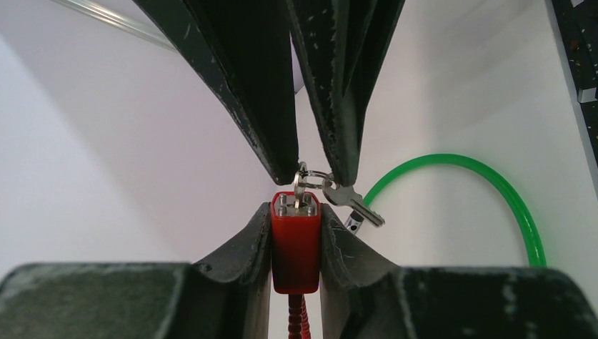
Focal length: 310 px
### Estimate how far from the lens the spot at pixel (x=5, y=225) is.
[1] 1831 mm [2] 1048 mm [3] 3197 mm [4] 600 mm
4

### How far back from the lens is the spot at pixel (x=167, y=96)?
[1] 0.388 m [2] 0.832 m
2

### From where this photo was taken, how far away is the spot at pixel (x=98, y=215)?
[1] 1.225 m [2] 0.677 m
2

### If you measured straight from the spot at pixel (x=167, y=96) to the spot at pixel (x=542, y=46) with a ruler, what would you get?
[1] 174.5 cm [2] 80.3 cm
2

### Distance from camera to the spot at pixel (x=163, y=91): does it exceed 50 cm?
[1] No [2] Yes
2

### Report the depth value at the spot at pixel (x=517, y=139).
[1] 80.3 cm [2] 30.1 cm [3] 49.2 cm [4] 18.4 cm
2

